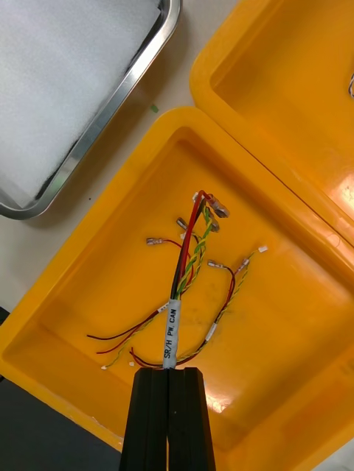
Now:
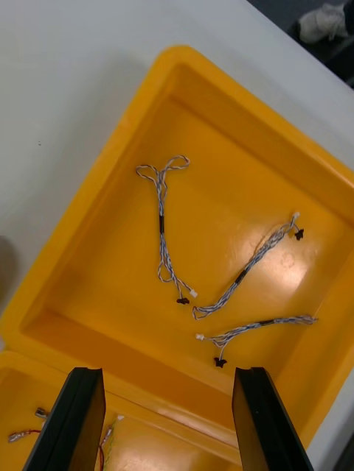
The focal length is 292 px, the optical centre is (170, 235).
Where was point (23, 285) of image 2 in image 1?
[226, 25]
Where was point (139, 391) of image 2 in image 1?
[321, 196]
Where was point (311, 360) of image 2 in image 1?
out of view
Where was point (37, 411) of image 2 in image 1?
[178, 219]
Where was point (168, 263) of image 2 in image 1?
out of view
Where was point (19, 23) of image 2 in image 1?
out of view
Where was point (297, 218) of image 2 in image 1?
out of view
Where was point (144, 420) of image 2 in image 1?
[317, 232]
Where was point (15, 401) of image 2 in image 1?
[158, 205]
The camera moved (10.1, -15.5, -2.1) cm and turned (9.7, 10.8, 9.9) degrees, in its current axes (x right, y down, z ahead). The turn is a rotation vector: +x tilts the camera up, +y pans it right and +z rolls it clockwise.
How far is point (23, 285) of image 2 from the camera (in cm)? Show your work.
Match in image 1: (226, 25)
Lens distortion: too large to triangulate
Depth ~ 24.6 cm
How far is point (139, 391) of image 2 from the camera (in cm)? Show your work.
Match in image 1: (321, 196)
Lens distortion: small
Corrected for the turn = (321, 196) rotated by (-9.7, -10.8, -9.9) degrees = (251, 228)
Parallax in y = 228 - 391 = -163 px
Pixels from centre = 228 - 235 = -7 px
Depth = (focal length * move down - pixels from centre * move ahead) / parallax = (292 * (-15.5) - (-7) * (-2.1)) / (-163) = (-4526 - 14.7) / (-163) = -4540.7 / (-163) = 27.9 cm
